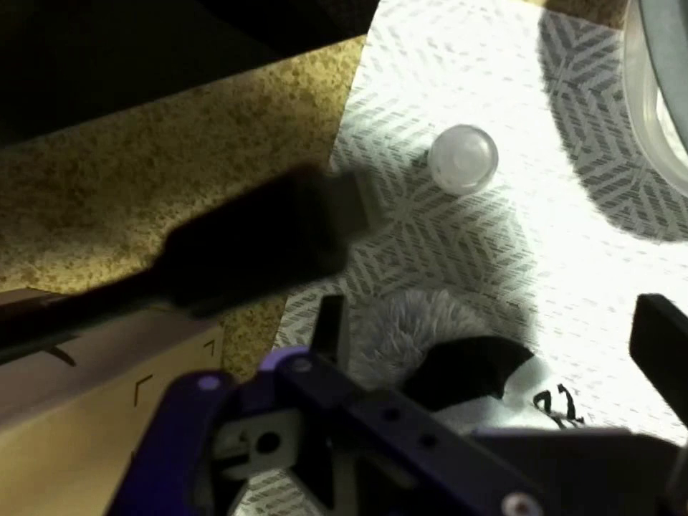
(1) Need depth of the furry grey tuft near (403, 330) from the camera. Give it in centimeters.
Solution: Roughly 28.8 cm.
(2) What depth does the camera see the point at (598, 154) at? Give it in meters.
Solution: Around 0.296 m.
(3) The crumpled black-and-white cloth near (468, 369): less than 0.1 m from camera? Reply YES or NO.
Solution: NO.
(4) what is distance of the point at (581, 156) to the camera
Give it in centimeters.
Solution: 29.8 cm or so.
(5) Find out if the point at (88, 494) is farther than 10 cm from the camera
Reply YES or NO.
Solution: YES.
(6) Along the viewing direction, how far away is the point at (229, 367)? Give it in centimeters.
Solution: 37.0 cm, roughly.
